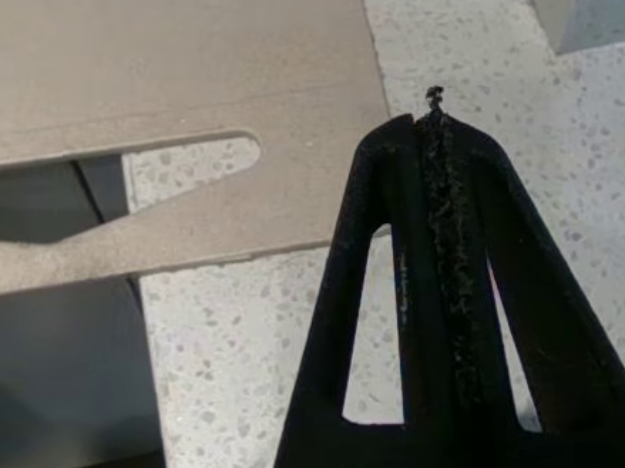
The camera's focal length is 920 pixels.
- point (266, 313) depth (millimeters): 312
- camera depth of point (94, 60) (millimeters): 349
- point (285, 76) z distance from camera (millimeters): 347
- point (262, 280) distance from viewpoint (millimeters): 317
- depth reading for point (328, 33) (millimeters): 354
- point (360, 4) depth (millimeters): 360
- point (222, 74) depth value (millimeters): 346
